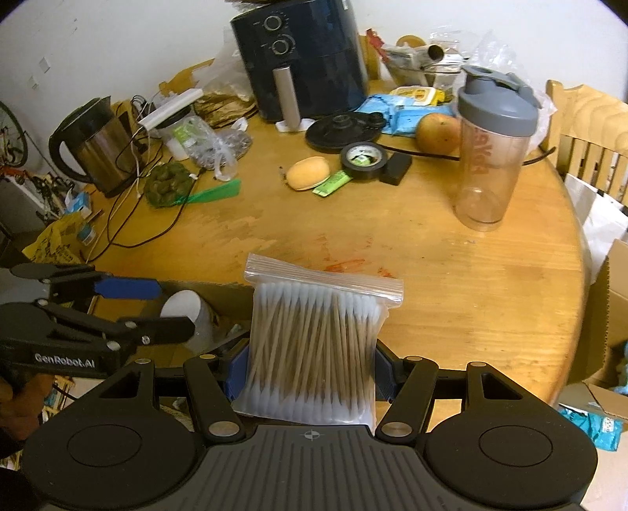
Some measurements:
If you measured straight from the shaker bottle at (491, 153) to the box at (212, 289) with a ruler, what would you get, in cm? 31.9 cm.
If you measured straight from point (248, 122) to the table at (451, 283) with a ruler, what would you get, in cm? 65.1 cm.
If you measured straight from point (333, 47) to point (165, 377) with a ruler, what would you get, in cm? 62.0 cm.
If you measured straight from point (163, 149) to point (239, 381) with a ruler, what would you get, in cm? 86.3 cm.
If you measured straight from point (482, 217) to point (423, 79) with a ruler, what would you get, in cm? 39.2 cm.
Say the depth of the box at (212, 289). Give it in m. 0.288 m.
